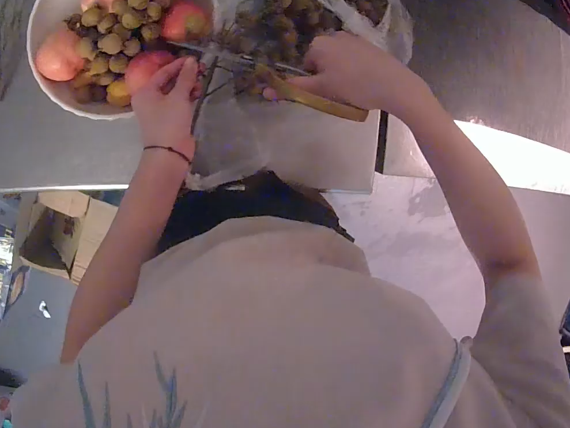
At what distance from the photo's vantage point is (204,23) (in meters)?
0.37

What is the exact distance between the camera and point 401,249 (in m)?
1.54

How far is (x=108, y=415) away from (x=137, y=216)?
19.6cm

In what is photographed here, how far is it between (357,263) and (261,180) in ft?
0.62

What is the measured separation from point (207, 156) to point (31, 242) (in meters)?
0.94

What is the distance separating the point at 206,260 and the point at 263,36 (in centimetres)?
29.4

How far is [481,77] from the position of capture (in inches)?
21.62

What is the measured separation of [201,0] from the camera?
1.201 ft

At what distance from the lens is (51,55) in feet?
1.07

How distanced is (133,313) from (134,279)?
0.11 metres

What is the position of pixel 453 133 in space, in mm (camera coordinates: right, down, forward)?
(151, -72, 286)

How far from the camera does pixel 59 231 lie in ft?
3.63

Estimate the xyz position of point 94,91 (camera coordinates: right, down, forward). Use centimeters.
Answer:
(-24.0, -16.3, 39.2)

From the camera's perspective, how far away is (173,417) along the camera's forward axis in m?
0.16

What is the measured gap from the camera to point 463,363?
7.19 inches

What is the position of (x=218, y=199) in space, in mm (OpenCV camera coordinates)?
(-90, -20, 479)

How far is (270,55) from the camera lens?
40.2cm
